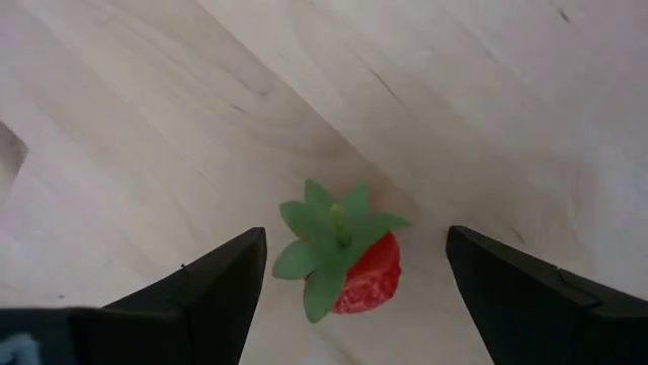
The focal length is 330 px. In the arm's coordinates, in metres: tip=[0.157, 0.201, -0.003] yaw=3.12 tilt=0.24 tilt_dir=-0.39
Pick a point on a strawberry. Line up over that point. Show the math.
Strawberry: pixel (344, 258)
Where the gripper would land: (356, 240)
Error right in the image ~ 0.000 m
Error up in the image ~ 0.004 m
Image right, in the arm's axes = (cos(yaw), sin(yaw)) = (cos(3.12), sin(3.12)) = (-1.000, 0.022)
Image up, in the arm's axes = (-sin(yaw), cos(yaw)) = (-0.022, -1.000)
Move = error right * image right + error up * image up = 0.000 * (-1.000, 0.022) + 0.004 * (-0.022, -1.000) = (0.000, -0.004) m
Goal = tip + move = (0.157, 0.201) + (0.000, -0.004) = (0.157, 0.197) m
Length of the move = sqrt(0.000**2 + (-0.004)**2) = 0.004 m
Already lined up (within 0.02 m)? 0.004 < 0.02, so yes
